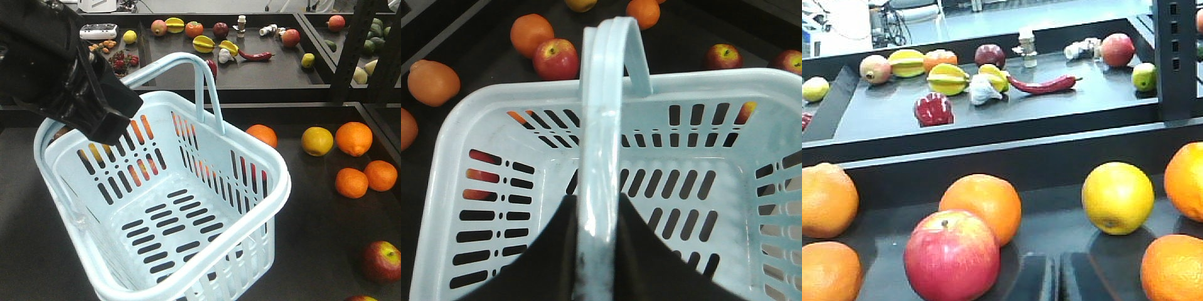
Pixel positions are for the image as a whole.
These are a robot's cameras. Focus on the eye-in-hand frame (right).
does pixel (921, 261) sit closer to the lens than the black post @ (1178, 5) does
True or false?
True

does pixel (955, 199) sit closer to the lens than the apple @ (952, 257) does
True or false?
False

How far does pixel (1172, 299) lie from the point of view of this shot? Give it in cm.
47.0cm

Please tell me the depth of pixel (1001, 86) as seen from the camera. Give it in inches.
47.5in

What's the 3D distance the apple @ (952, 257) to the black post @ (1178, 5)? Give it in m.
0.444m

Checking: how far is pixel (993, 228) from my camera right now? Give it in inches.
24.5in

